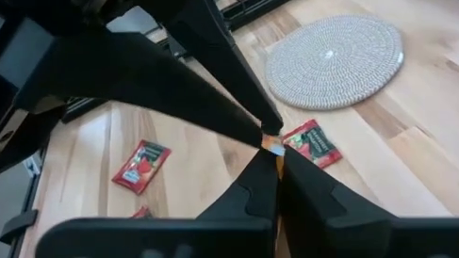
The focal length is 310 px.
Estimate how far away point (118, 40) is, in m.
0.09
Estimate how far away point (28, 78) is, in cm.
8.8
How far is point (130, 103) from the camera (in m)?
0.10
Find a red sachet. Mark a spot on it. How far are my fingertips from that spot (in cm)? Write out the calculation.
Where the fingertips would meet: at (277, 154), depth ≈ 10.9 cm
Red sachet: at (134, 176), depth ≈ 43.6 cm
Forward = object depth - fingertip depth = 43.6 - 10.9 = 32.7 cm
Right of the fingertips ≈ -17.2 cm
Down from the fingertips ≈ 8.8 cm
Distance = √(forward² + right² + down²) = √(32.7² + (-17.2)² + 8.8²) = 38.0 cm
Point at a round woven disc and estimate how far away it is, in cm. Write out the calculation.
Location: (335, 61)
Edges: (267, 76), (402, 49)
Size in the image = √((402 - 267)² + (76 - 49)²) = 138 px
Real size ≈ 18.8 cm
Depth = focal length · real size / size in the image = 310 · 18.8 / 138 = 42.2 cm
